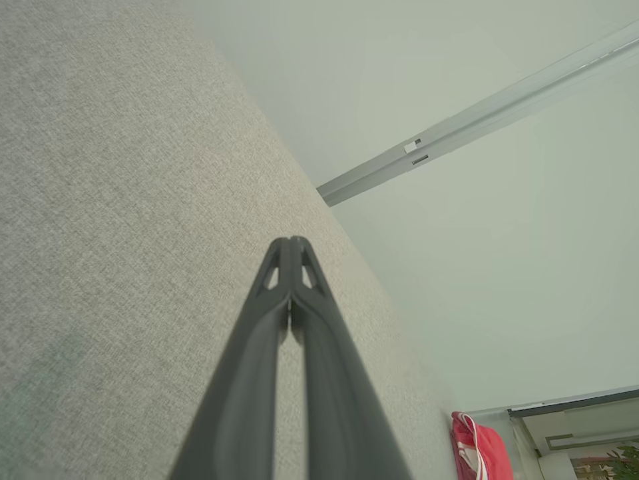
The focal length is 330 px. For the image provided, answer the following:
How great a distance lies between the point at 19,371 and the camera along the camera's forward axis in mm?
111

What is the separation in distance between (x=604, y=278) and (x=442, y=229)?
0.395 meters

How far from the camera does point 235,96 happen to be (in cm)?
33.5

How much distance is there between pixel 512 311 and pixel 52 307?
1.034 meters

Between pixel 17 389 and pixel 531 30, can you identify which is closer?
pixel 17 389

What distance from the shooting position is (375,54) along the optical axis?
1.907ft

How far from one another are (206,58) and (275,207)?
16.6cm

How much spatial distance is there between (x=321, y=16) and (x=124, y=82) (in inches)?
18.40

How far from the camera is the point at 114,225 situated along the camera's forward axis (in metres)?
0.162

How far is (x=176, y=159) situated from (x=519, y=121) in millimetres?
652

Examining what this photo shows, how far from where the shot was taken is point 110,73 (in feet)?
0.638

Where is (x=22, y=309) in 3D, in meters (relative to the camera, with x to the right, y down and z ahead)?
(-0.120, 0.029, 0.117)

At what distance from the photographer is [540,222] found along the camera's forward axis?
0.763 metres

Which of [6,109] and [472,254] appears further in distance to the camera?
[472,254]

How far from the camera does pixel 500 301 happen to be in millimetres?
918

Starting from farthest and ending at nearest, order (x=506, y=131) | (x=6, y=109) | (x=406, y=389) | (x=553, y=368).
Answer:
1. (x=553, y=368)
2. (x=506, y=131)
3. (x=406, y=389)
4. (x=6, y=109)

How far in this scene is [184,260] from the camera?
0.194 metres

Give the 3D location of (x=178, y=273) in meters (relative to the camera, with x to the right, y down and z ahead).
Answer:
(-0.084, 0.020, 0.187)

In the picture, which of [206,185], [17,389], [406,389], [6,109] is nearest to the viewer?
[17,389]

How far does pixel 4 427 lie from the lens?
103 mm

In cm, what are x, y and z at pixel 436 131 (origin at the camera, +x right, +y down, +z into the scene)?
(22.4, -20.8, 65.6)

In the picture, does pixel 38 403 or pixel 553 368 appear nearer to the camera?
pixel 38 403

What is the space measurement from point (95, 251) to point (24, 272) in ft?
0.105
